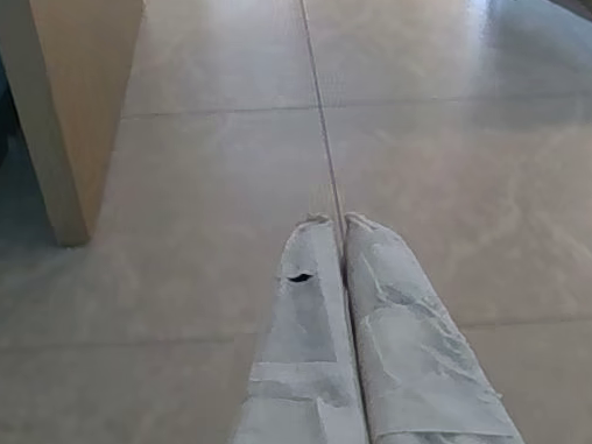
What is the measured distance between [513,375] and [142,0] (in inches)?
54.57

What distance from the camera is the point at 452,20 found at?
1.837 meters

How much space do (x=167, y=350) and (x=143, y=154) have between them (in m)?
0.500

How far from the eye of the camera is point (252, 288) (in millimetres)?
1108

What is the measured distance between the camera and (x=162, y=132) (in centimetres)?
146.1

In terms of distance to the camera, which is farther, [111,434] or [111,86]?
[111,86]

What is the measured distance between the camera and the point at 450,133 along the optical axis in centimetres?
144.1

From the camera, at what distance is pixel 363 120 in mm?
1478

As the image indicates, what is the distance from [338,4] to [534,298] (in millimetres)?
1086

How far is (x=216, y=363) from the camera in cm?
99.7

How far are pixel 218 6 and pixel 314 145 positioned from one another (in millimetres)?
689

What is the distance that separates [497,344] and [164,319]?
0.456m

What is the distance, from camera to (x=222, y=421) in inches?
35.24

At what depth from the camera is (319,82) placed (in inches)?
63.35

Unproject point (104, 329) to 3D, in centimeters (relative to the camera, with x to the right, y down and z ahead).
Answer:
(-26.8, 15.1, 104.7)

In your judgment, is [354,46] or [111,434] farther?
[354,46]

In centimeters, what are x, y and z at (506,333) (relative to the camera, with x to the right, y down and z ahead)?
(28.4, 15.3, 103.0)

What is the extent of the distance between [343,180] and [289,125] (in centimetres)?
20.5

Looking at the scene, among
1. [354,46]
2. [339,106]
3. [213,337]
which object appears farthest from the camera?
[354,46]

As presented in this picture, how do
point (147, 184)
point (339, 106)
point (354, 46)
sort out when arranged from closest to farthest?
1. point (147, 184)
2. point (339, 106)
3. point (354, 46)

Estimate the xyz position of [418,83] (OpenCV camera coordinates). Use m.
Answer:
(0.250, -0.280, 1.592)

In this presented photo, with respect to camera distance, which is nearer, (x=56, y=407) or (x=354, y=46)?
(x=56, y=407)

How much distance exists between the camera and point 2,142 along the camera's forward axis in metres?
1.419
